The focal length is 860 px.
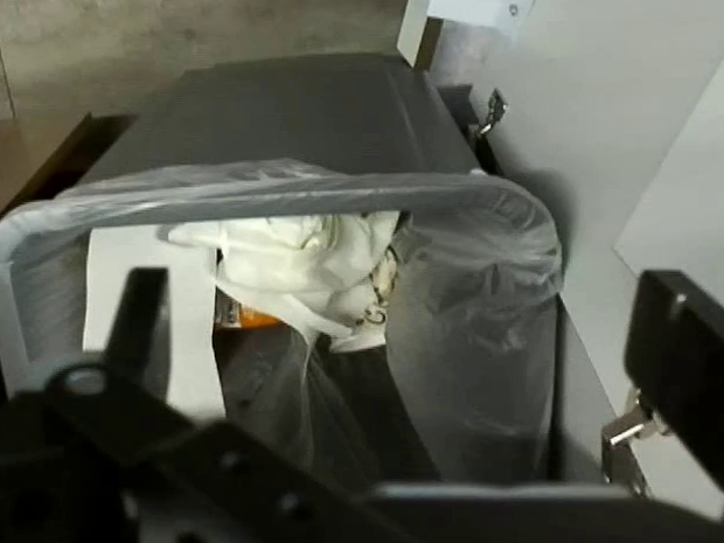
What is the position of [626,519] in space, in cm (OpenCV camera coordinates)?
(2.8, 2.6, 9.9)

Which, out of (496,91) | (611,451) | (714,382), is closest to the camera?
(714,382)

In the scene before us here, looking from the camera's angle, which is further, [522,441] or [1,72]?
[1,72]

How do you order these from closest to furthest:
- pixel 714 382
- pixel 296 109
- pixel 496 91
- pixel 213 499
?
pixel 213 499, pixel 714 382, pixel 296 109, pixel 496 91

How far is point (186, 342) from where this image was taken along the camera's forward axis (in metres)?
0.765

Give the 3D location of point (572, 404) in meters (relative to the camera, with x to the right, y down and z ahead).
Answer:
(0.137, 0.087, 0.601)

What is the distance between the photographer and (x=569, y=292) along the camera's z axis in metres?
0.574

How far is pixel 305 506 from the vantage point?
87 mm

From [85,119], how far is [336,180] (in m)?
0.518

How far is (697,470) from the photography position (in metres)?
0.405

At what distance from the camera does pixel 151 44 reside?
1.037m

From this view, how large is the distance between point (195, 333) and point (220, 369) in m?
0.082

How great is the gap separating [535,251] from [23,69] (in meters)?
0.760

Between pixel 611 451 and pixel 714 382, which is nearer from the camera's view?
pixel 714 382

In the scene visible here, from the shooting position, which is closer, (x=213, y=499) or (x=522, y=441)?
(x=213, y=499)

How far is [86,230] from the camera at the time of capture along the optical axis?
0.568 metres

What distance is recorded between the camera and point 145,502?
9.4cm

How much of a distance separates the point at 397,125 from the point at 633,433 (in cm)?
37.4

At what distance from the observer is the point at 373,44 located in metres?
1.051

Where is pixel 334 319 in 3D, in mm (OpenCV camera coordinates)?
(-27, 44, 793)

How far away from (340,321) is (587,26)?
32.7cm

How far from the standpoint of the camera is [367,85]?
2.901ft

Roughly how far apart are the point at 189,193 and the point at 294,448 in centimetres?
32.4
